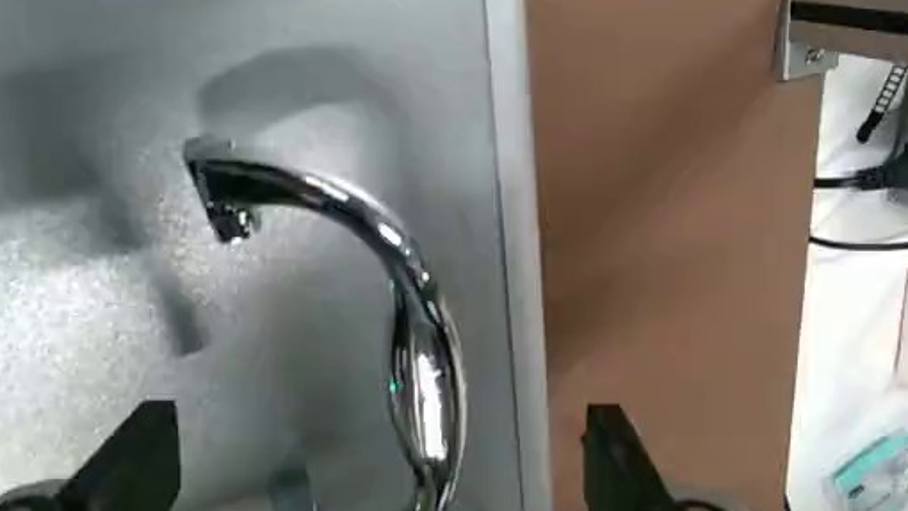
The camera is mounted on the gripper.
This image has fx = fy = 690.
What is the folding metal handle @ [405, 342]'s position relative to the fingertips, in the tool frame? 0.4 centimeters right, 1.5 centimeters up and 0.6 centimeters forward
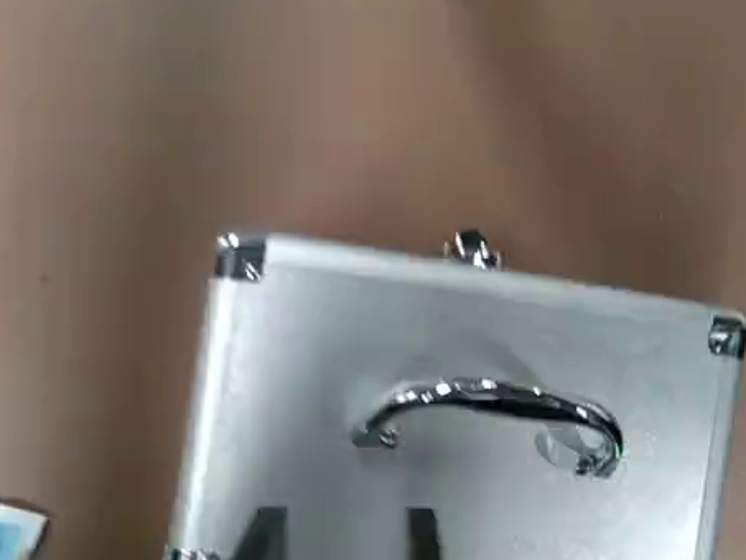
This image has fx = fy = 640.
What is the small latch @ [470, 246]'s position relative to the fingertips, in the tool frame? 5.2 centimeters right, 7.3 centimeters up and 19.6 centimeters forward
